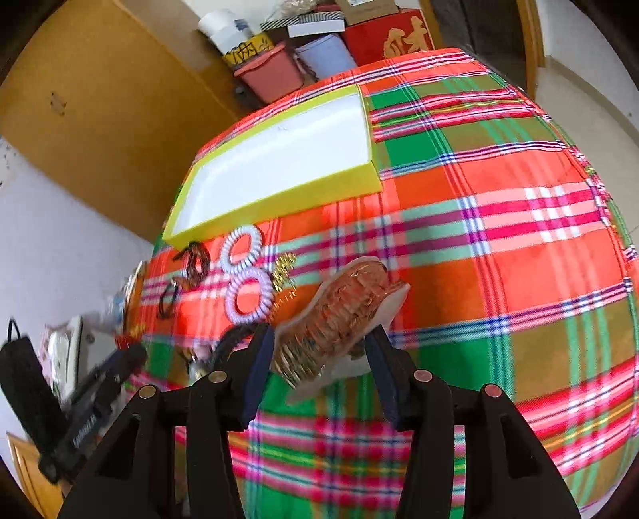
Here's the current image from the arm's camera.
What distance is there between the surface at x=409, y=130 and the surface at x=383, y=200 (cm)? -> Just about 8.9 cm.
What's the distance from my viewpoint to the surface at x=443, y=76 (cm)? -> The depth is 20.8 cm.
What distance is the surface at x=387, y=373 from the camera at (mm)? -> It's roughly 82 mm from the lens.
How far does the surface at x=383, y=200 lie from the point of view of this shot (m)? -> 0.178 m, roughly.
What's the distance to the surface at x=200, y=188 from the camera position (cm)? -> About 33.1 cm from the camera.
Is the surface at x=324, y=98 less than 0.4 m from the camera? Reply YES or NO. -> YES
